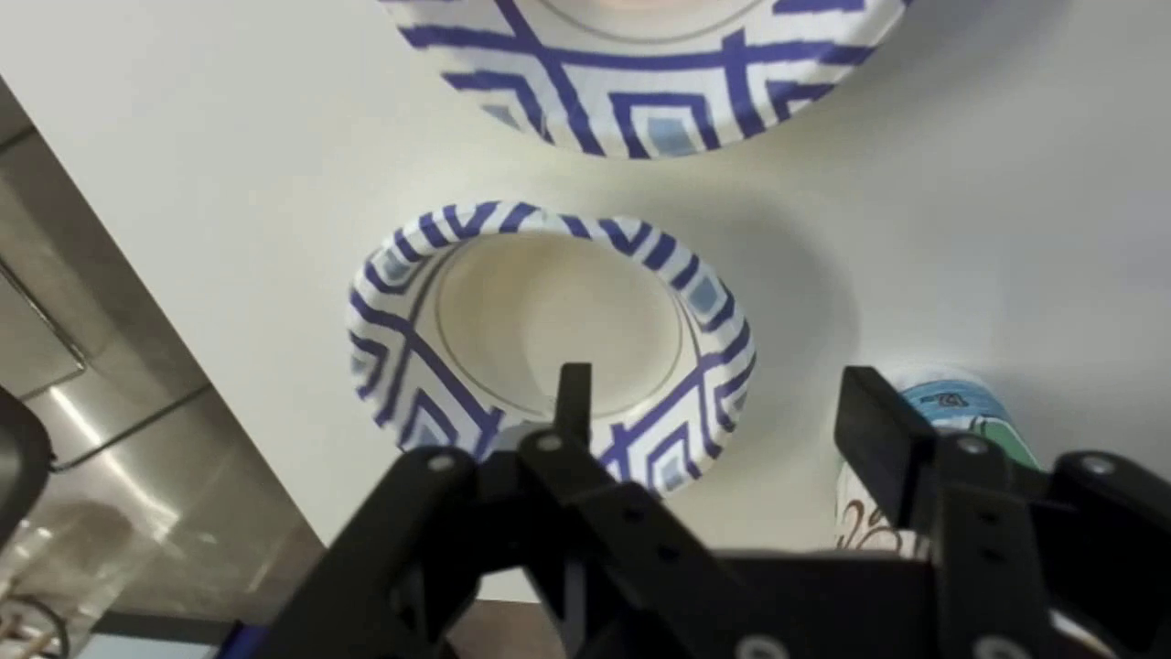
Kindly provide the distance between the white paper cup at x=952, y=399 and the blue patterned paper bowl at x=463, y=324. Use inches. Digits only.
7.3
